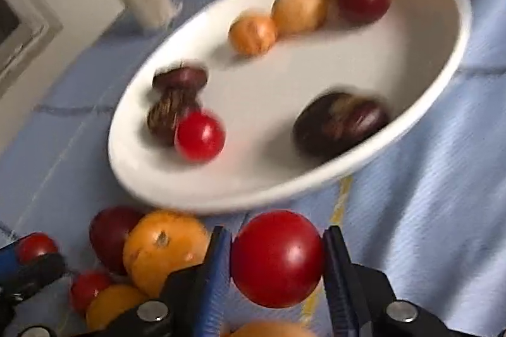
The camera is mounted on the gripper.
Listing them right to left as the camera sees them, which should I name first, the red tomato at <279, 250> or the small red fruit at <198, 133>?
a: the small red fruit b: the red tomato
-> b
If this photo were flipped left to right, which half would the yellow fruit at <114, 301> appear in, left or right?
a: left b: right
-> b
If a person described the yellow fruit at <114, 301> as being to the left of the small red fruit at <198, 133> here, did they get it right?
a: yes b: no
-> a
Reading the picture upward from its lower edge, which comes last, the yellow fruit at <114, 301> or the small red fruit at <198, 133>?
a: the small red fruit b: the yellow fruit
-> a
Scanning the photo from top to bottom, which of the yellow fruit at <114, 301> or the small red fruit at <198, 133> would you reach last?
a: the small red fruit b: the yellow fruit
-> b
